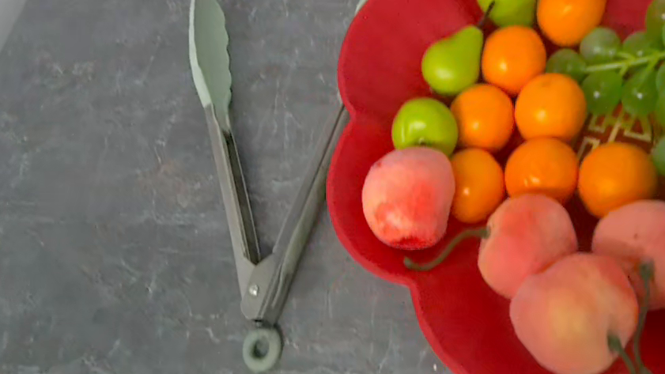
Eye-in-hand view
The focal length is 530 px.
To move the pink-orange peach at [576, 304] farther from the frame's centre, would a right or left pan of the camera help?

Left.

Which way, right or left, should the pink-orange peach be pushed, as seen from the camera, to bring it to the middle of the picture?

Left.

